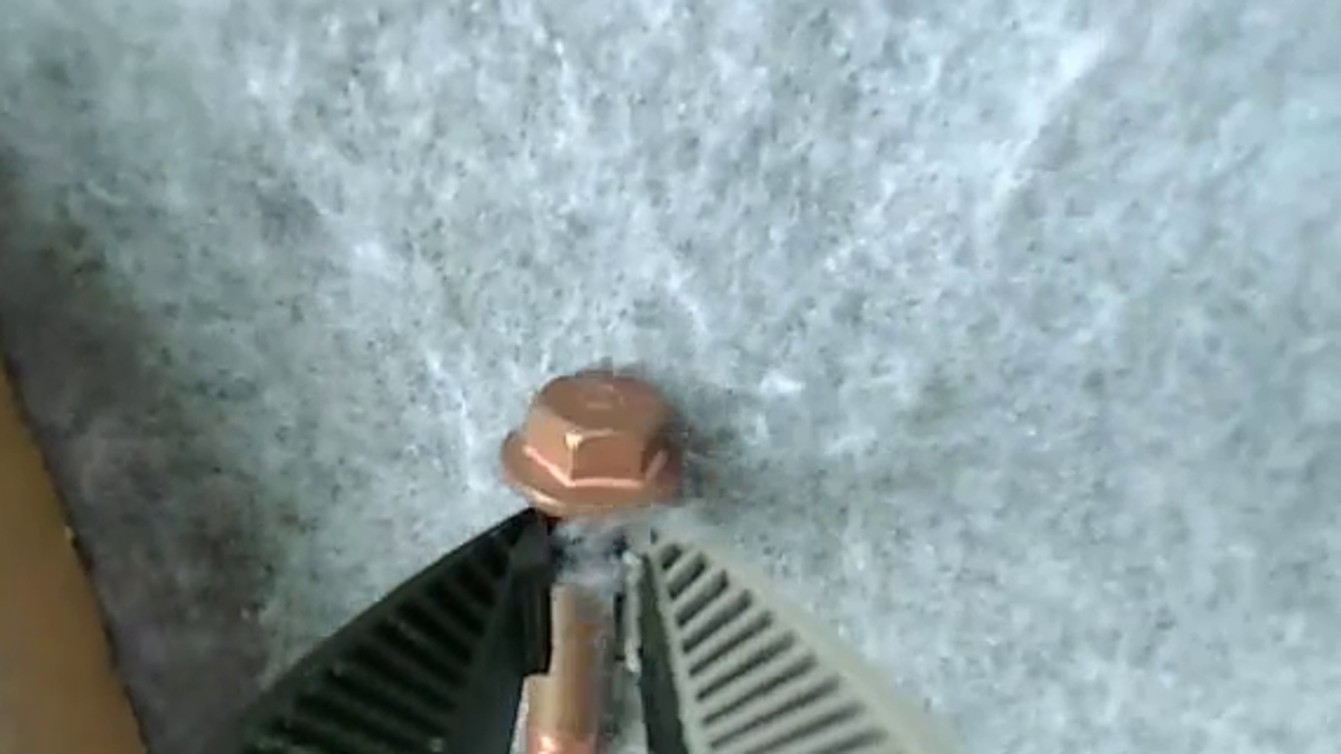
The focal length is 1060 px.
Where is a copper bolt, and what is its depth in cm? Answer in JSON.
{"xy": [590, 452], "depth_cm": 11.1}
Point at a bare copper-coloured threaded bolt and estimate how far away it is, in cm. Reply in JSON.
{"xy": [562, 694], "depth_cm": 12.8}
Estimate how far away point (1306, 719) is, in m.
0.13
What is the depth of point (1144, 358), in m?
0.12
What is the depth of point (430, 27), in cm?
11.0
